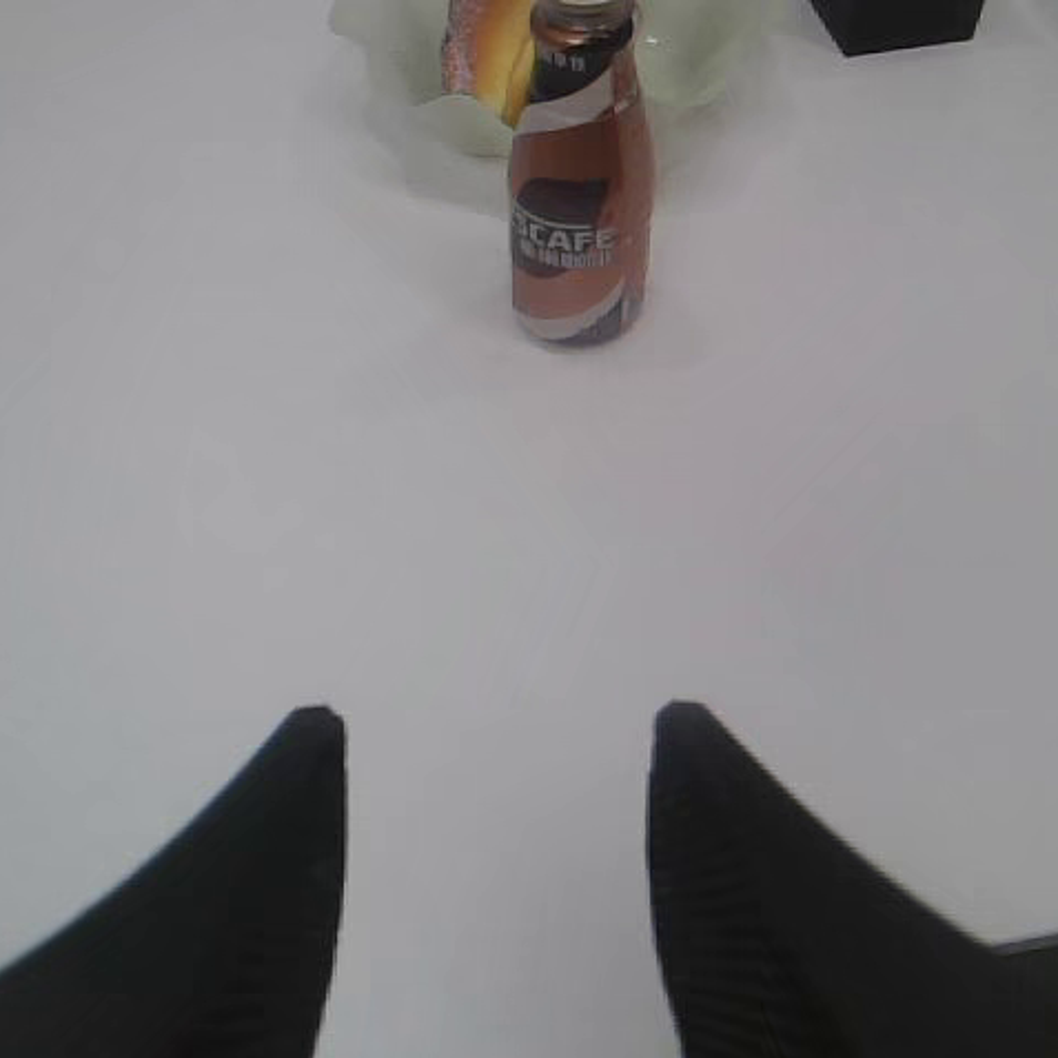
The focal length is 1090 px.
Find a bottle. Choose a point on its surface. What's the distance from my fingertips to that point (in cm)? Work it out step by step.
Where the fingertips would meet: at (498, 784), depth ≈ 12.0 cm
Bottle: at (582, 156), depth ≈ 39.6 cm
Forward = object depth - fingertip depth = 39.6 - 12.0 = 27.6 cm
Right of the fingertips ≈ 3.5 cm
Down from the fingertips ≈ -15.5 cm
Total distance = √(forward² + right² + down²) = √(27.6² + 3.5² + (-15.5)²) = 31.8 cm
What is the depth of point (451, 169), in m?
0.55
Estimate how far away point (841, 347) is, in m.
0.46
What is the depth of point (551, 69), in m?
0.38
